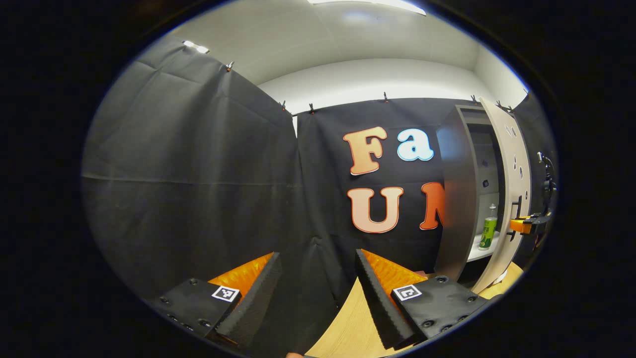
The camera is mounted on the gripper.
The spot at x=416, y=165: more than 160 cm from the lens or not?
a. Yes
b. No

b

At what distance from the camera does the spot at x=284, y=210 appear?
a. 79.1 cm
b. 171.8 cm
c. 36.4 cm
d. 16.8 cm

a

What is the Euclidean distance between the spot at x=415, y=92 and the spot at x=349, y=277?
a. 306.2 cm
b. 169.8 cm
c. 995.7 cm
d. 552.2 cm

b

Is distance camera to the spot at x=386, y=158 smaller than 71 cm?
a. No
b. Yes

a

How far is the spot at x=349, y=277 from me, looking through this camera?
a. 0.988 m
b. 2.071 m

a

